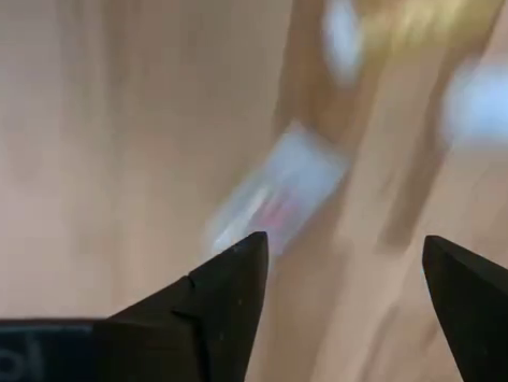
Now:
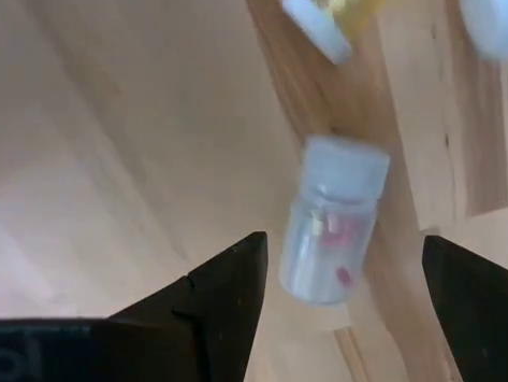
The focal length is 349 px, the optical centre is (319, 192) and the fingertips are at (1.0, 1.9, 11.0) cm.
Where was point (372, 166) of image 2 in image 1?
[330, 171]
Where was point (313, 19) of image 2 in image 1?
[344, 47]
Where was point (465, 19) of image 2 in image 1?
[445, 100]
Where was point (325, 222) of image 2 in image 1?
[271, 199]
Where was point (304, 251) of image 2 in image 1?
[239, 216]
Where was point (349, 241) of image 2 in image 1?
[283, 221]
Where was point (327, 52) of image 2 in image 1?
[338, 77]
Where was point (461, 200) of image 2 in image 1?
[378, 229]
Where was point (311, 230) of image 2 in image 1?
[253, 204]
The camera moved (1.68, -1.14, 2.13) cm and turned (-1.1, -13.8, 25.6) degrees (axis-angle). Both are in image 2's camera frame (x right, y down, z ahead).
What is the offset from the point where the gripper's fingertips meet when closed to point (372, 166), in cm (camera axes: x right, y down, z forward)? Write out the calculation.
In image 1: (330, 171)
Lens distortion: small
With the camera's turn undone = (330, 171) rotated by (1.1, 13.8, -25.6) degrees = (401, 142)
Parallax in x = 401 - 372 = 29 px
Pixels from centre = 401 - 319 = 82 px
Depth = (focal length * move right - pixels from centre * move ahead) / parallax = (349 * 1.68 - 82 * 2.13) / 29 = (586.32 - 174.66) / 29 = 411.66 / 29 = 14.2 cm
Right of the camera = (x - centre x) * depth / focal length = (372 - 319) * 14.2 / 349 = 2.2 cm
Down from the camera = (y - centre y) * depth / focal length = (166 - 192) * 14.2 / 349 = -1.1 cm
Offset = (right, down, depth) - fingertips = (2.2, -1.1, 14.2) - (1.0, 1.9, 11.0) = (1.2, -3.0, 3.2) cm
Between the fingers? no
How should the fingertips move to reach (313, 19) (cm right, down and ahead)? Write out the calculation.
In image 1: (344, 47)
Lens distortion: small
With the camera's turn undone = (344, 47) rotated by (1.1, 13.8, -25.6) degrees = (359, 20)
Parallax in x = 359 - 313 = 46 px
Pixels from centre = 359 - 319 = 40 px
Depth = (focal length * move right - pixels from centre * move ahead) / parallax = (349 * 1.68 - 40 * 2.13) / 46 = (586.32 - 85.2) / 46 = 501.12 / 46 = 10.9 cm
Right of the camera = (x - centre x) * depth / focal length = (313 - 319) * 10.9 / 349 = -0.2 cm
Down from the camera = (y - centre y) * depth / focal length = (19 - 192) * 10.9 / 349 = -5.4 cm
Offset = (right, down, depth) - fingertips = (-0.2, -5.4, 10.9) - (1.0, 1.9, 11.0) = (-1.2, -7.3, -0.1) cm
Between the fingers? no
